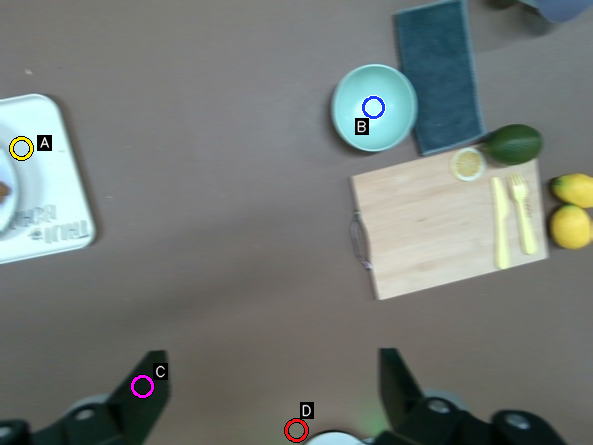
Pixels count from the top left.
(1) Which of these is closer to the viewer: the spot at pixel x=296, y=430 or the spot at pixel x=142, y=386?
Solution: the spot at pixel x=142, y=386
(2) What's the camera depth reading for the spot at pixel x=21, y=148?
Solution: 601 millimeters
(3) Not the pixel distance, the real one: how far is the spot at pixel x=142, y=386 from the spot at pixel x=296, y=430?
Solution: 692 millimeters
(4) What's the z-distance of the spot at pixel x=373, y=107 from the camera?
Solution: 604 millimeters
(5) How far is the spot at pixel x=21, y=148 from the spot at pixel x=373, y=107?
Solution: 600 millimeters
